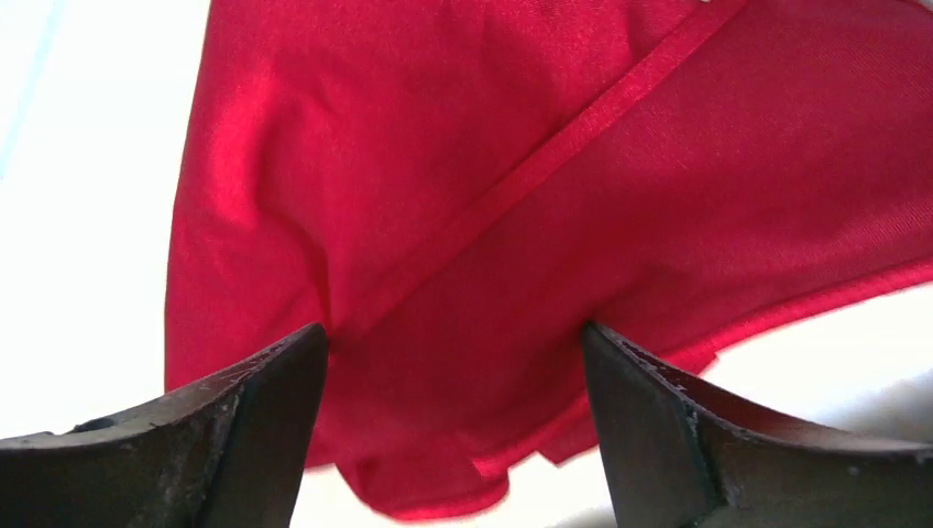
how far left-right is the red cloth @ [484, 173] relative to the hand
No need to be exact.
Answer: right: 10 mm
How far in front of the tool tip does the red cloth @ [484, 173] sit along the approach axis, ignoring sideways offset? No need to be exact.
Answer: 40 mm
